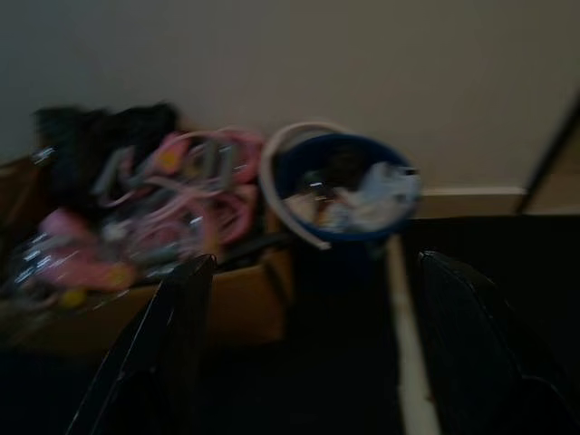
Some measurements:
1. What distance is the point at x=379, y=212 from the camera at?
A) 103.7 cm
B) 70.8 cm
B
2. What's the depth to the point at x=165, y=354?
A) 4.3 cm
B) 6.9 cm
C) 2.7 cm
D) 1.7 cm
B
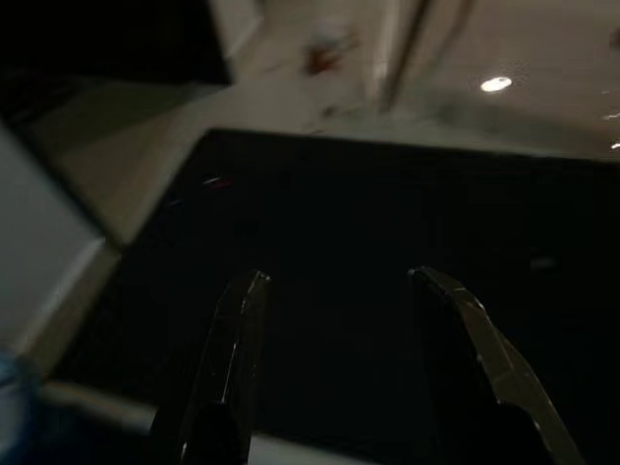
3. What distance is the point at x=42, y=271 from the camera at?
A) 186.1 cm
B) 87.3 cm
B
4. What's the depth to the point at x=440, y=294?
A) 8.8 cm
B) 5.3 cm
A
